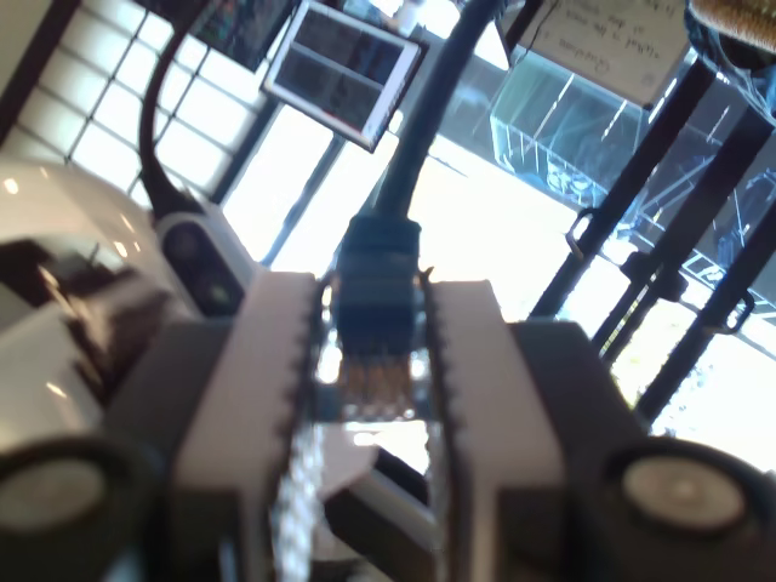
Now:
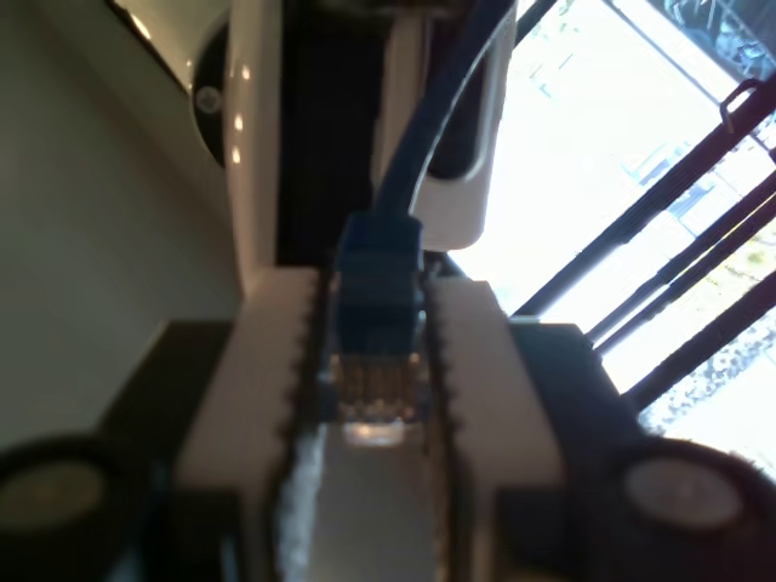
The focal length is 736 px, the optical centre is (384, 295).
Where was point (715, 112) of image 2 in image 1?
[565, 243]
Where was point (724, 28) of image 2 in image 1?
[551, 168]
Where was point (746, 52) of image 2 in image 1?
[575, 185]
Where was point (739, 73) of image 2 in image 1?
[574, 203]
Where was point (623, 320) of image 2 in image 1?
hidden
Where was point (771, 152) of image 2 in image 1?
[622, 267]
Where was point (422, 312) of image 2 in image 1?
moved
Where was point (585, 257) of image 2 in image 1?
hidden
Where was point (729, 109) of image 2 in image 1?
[575, 237]
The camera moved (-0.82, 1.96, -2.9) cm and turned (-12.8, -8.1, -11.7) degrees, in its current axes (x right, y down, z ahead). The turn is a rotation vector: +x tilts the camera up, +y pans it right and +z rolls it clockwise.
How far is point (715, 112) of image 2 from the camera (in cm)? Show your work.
Same point in image 1: (565, 243)
Lens distortion: small
Without the rotation = (565, 243) rotated by (12.8, 8.1, 11.7) degrees = (714, 120)
Parallax in y = 120 - 112 = 8 px, too small to triangulate
Estimated depth ~ 243.2 cm
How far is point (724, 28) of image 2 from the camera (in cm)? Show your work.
Same point in image 1: (551, 168)
Lens distortion: small
Without the rotation = (551, 168) rotated by (12.8, 8.1, 11.7) degrees = (722, 32)
Parallax in y = 32 - 28 = 4 px, too small to triangulate
Estimated depth ~ 256.3 cm
